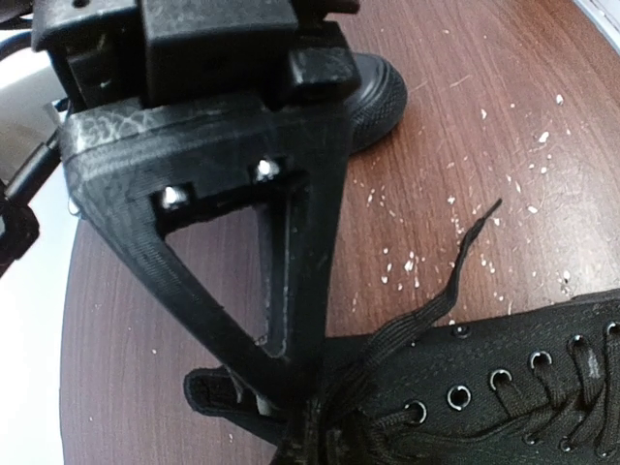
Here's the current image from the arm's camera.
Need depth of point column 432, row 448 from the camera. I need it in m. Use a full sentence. Point column 432, row 448 is at a depth of 0.091m.
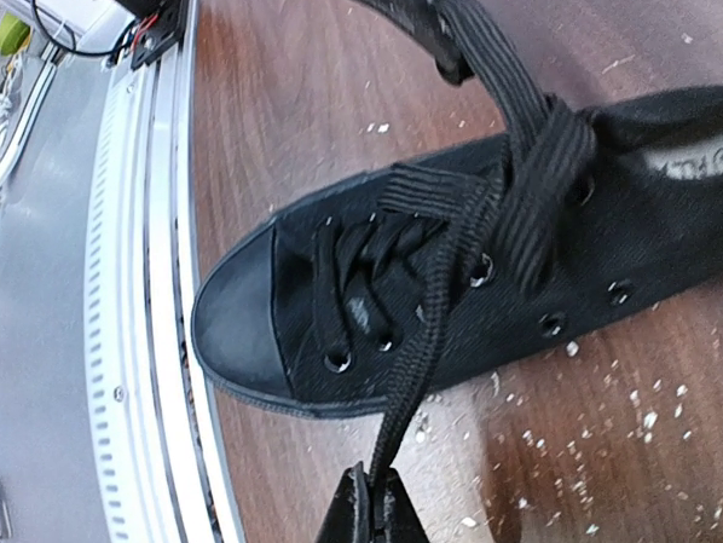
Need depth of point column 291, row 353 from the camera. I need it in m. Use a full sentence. Point column 291, row 353 is at a depth of 0.128m.
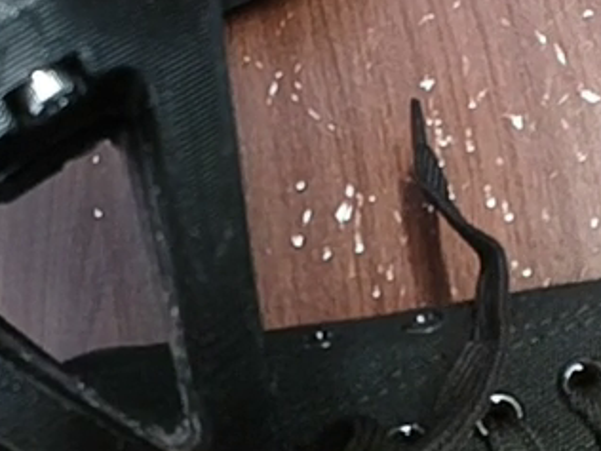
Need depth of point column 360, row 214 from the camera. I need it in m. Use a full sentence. Point column 360, row 214 is at a depth of 0.178m.
